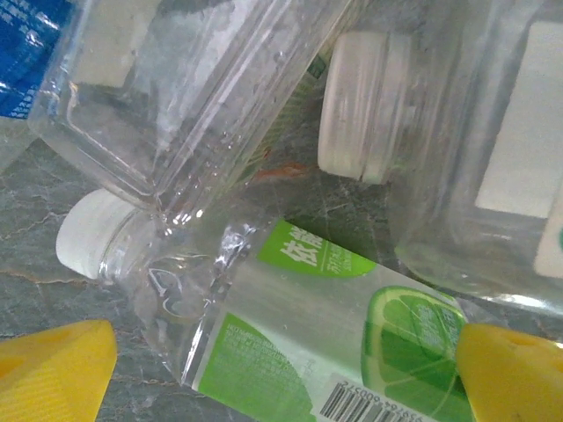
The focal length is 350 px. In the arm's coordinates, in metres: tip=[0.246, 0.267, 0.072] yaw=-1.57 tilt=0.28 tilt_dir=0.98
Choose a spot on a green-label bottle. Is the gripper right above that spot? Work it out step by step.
Green-label bottle: at (334, 352)
Where the gripper would land: (286, 337)
Error right in the image ≈ 0.014 m
Error up in the image ≈ -0.001 m
Image right, in the arm's axes = (cos(yaw), sin(yaw)) = (cos(-1.57), sin(-1.57)) = (0.001, -1.000)
Image up, in the arm's axes = (-sin(yaw), cos(yaw)) = (1.000, 0.001)
Move = error right × image right + error up × image up = 0.014 × (0.001, -1.000) + (-0.001) × (1.000, 0.001) = (-0.001, -0.014) m
Goal = tip + move = (0.246, 0.267) + (-0.001, -0.014) = (0.245, 0.253) m
Length of the move = √((-0.001)² + (-0.014)²) = 0.014 m
Lined up (within 0.02 m)? 0.014 < 0.02, so yes
